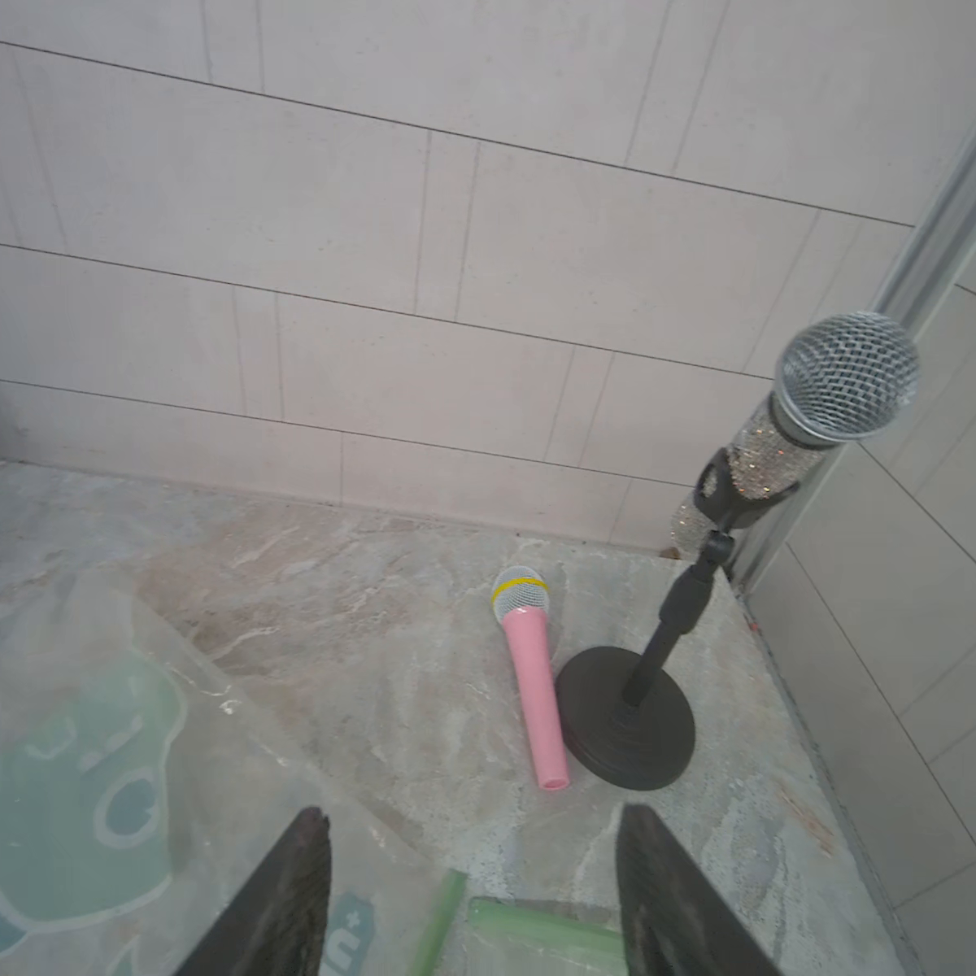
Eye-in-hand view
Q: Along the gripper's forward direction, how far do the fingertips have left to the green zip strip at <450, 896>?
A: 5.6 in
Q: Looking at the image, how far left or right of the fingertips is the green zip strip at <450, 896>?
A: Left by 0.6 in
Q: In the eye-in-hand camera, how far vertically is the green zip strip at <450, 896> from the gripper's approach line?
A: Down by 10.1 in
